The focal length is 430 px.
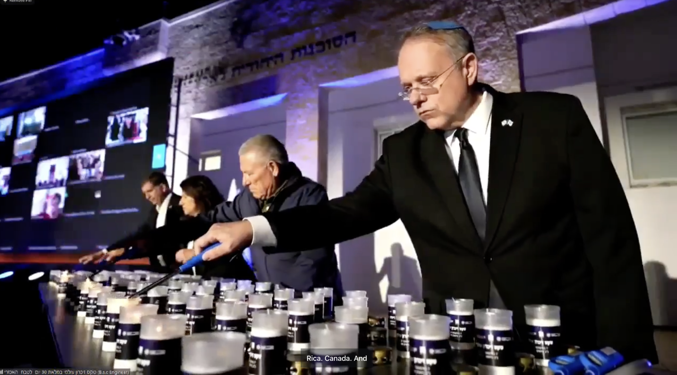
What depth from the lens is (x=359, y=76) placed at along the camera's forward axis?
4.12m

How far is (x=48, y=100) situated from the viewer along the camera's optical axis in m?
6.46

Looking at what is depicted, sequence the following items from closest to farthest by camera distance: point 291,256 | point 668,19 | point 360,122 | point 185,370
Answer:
point 185,370 → point 291,256 → point 668,19 → point 360,122

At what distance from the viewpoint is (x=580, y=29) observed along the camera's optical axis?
3.65 meters

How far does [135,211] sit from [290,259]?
3.42 metres

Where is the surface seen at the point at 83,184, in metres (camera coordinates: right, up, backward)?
(-3.26, 0.04, -5.44)

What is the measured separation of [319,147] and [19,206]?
4697 mm

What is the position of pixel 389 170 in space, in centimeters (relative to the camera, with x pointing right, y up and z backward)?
(17, 6, -140)

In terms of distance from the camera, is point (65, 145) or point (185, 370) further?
point (65, 145)

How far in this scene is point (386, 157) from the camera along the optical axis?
142 centimetres

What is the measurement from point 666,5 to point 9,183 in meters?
8.02

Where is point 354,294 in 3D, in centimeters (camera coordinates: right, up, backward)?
(5, -33, -132)

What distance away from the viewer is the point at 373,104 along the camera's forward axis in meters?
4.70

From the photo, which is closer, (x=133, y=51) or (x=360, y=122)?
(x=360, y=122)

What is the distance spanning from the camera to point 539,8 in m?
3.28

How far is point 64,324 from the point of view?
4.37 feet

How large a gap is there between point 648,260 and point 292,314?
3.69 m

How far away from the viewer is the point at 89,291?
1.49 m

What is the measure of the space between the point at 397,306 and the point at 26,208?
666 cm

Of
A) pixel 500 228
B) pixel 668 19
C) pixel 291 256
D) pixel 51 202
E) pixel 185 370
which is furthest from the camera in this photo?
pixel 51 202

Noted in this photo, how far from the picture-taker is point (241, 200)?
271cm

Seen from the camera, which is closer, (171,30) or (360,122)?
(360,122)

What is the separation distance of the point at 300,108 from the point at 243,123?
1410 mm
